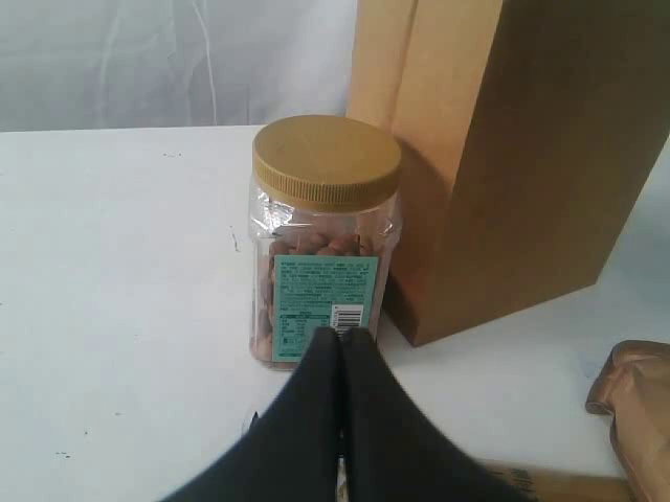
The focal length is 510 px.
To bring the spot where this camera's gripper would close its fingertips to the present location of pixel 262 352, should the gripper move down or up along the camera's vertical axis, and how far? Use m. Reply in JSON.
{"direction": "down", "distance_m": 0.052}

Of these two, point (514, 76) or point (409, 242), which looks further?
point (409, 242)

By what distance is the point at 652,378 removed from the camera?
30.2 cm

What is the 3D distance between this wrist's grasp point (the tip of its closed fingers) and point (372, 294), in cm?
19.4

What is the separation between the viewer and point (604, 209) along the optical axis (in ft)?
1.28

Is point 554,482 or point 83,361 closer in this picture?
point 554,482

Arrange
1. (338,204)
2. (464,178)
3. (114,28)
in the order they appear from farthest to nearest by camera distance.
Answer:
(114,28) → (464,178) → (338,204)

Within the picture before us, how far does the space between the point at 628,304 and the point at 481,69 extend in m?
0.29

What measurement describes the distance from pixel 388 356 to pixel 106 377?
192 mm

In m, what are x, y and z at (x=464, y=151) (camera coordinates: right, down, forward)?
(0.073, -0.043, 0.289)

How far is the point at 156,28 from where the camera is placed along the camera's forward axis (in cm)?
62.9

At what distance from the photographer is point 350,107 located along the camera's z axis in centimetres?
39.3

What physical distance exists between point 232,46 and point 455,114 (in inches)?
17.95

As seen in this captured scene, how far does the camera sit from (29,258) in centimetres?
43.2

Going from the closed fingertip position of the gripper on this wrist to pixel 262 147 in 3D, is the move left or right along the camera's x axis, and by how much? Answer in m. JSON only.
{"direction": "left", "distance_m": 0.041}

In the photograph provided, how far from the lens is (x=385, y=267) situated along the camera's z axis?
30.6 centimetres

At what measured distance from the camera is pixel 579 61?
0.940 feet

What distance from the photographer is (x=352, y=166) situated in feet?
0.91

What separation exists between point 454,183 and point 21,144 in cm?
52.4

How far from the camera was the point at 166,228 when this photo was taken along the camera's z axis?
0.48m

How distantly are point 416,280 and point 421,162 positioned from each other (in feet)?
0.28

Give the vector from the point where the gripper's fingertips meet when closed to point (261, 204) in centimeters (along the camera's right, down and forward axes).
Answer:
(-4.1, -4.5, 16.6)

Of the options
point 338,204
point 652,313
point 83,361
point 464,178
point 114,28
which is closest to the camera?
point 338,204

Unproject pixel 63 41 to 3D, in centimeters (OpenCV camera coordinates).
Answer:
(-31.7, -21.9, 61.2)

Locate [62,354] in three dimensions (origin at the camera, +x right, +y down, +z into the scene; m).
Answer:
(-0.183, 0.086, 0.352)

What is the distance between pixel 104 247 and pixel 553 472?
38.3cm

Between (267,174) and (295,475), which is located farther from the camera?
(267,174)
